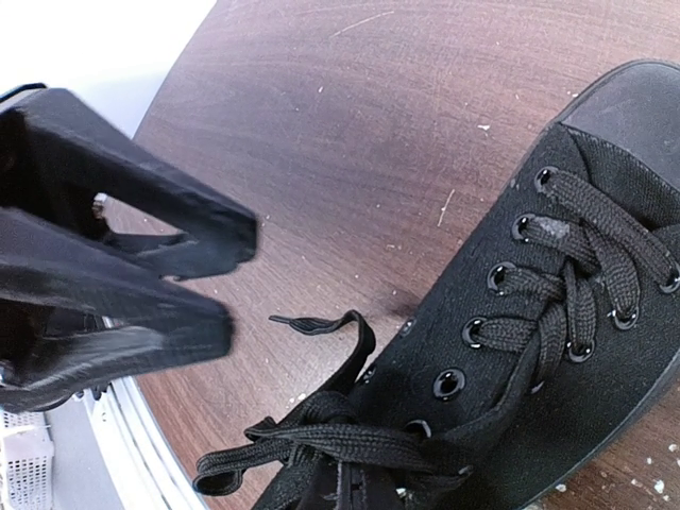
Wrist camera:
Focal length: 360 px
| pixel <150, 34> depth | 16.3 in |
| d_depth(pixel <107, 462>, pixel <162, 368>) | 8.6 in |
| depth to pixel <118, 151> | 2.9 in |
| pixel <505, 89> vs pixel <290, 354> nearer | pixel <505, 89> |
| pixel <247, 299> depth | 8.5 in |
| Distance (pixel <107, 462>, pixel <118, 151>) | 15.3 in |
